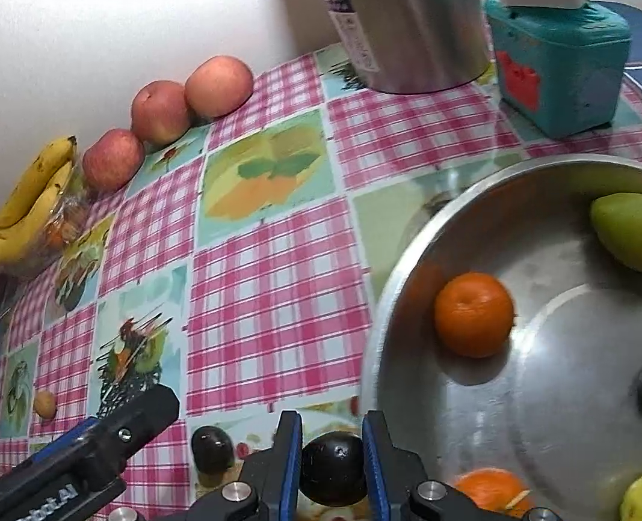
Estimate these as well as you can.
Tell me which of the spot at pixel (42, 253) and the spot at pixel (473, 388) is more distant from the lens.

the spot at pixel (42, 253)

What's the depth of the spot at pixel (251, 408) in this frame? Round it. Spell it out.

nineteen centimetres

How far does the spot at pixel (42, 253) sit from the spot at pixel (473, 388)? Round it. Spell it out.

fifty-one centimetres

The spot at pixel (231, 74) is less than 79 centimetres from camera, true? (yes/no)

yes

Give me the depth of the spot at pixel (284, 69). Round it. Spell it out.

thirty-eight centimetres

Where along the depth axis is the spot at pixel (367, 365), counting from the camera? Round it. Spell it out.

fourteen centimetres

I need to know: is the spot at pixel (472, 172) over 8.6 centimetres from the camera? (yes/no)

yes

